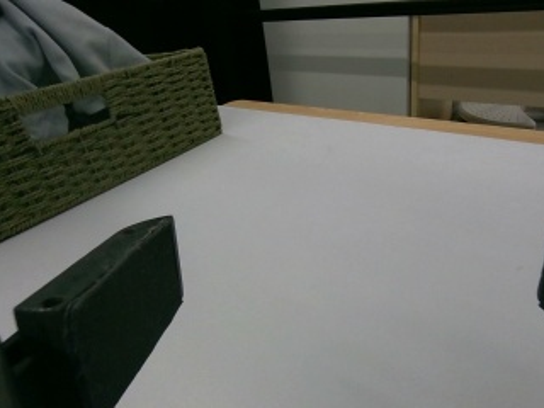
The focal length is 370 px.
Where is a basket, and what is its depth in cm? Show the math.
Pixel: (33, 177)
Edge pixels: (66, 84), (96, 194)
Size in pixels = sqrt((96 - 66)^2 + (194 - 84)^2) = 114 px
Physical size ≈ 11.7 cm
Depth = focal length * physical size / size in pixels = 370 * 11.7 / 114 = 38.0 cm
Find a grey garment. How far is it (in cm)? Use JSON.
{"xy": [41, 46], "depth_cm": 36.9}
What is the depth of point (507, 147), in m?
0.414
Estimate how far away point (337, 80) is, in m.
1.715
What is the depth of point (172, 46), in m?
1.577
